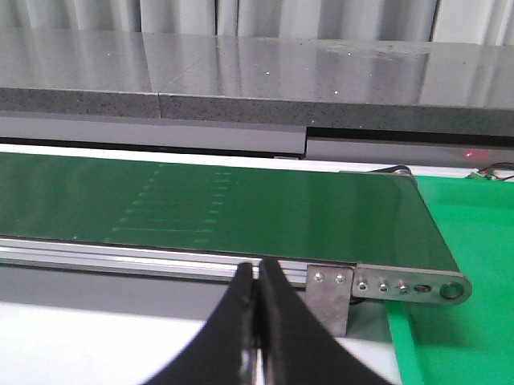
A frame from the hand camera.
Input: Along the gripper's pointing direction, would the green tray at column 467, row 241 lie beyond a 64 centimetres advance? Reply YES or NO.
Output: NO
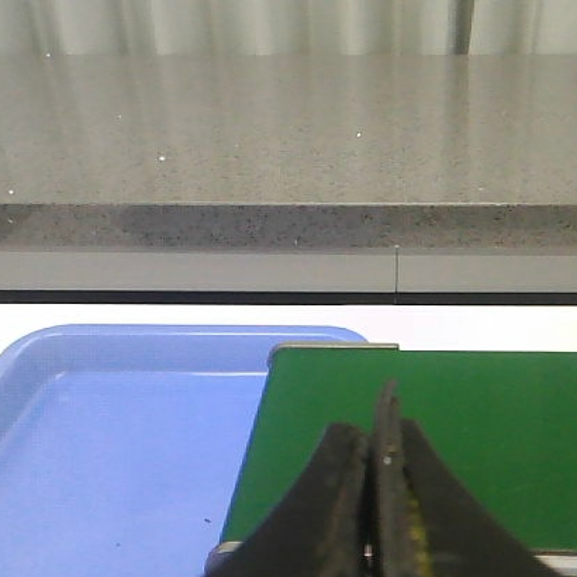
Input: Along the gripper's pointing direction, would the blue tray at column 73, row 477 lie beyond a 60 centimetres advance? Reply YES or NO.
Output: NO
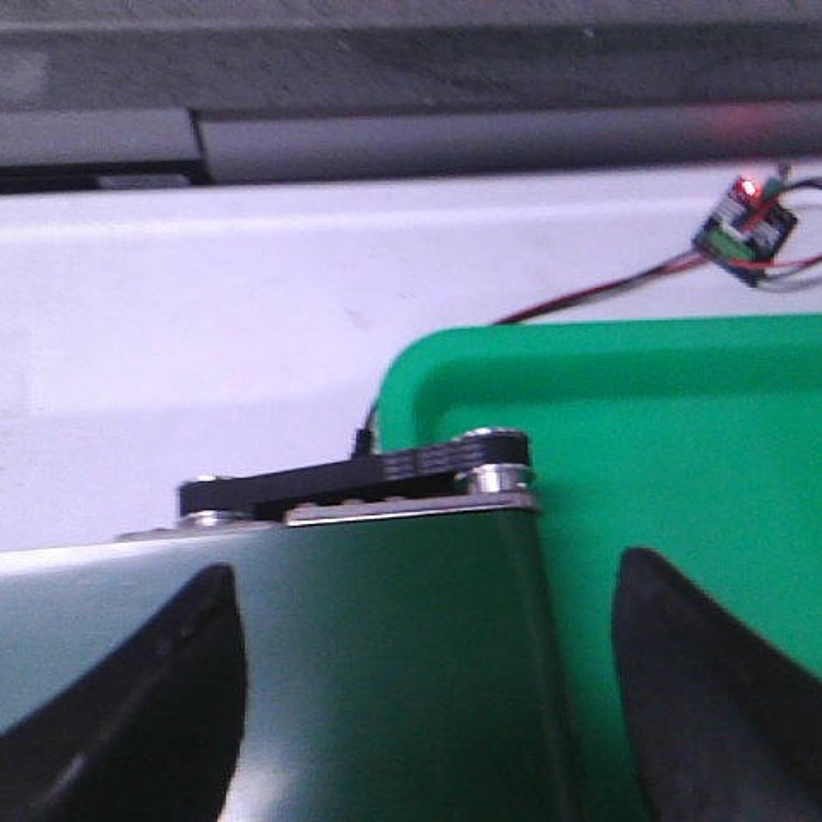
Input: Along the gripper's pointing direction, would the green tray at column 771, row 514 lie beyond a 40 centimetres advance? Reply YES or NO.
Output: NO
